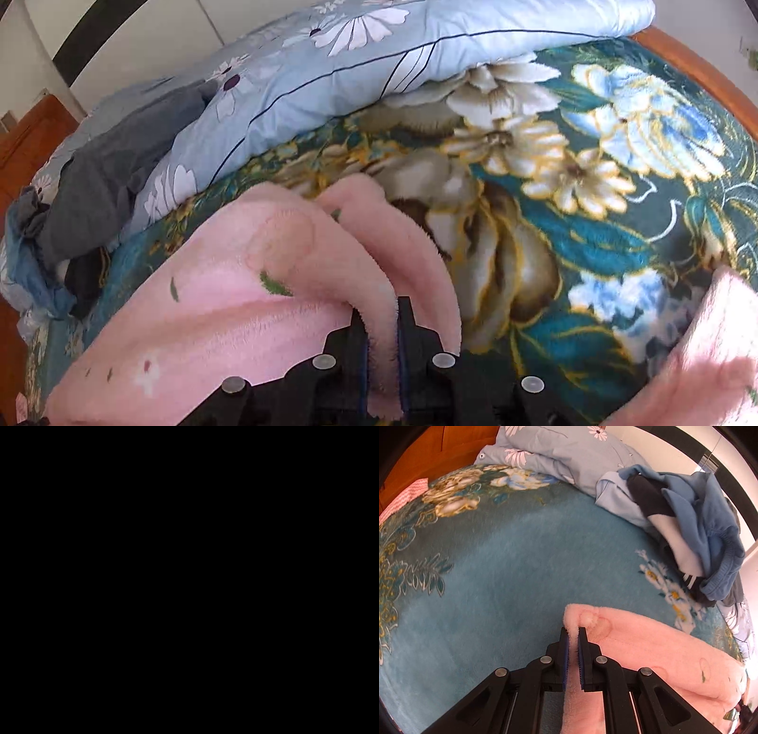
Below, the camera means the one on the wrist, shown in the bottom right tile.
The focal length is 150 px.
Find the distance between the pink fleece garment seen at (651, 653) and the teal floral blanket seen at (497, 573). Answer in millimetres. Leave out the unit.
201
Depth estimate for the teal floral blanket seen at (497, 573), please. Answer in millimetres. Leave out the unit.
152
Which one is deeper in the image, the surface at (645, 485) or the pink fleece garment seen at (651, 653)?
surface at (645, 485)
Can you measure the surface at (571, 609) to the surface at (612, 547) (millimetres)? Leave out the unit.
154
Estimate the distance that separates the surface at (488, 638) and the surface at (645, 485). Answer in millimetres. Leave out the unit.
384
